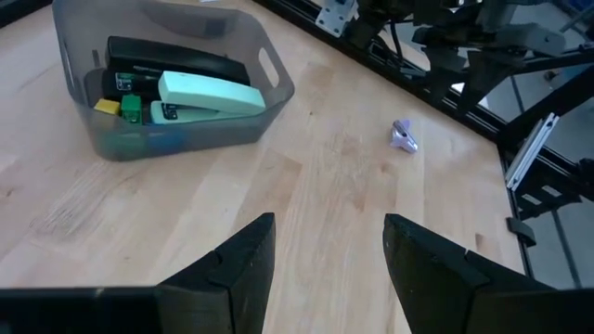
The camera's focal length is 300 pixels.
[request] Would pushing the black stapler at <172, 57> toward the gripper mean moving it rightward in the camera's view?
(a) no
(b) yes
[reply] b
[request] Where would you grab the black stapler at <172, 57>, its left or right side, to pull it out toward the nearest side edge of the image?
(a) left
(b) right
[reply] a
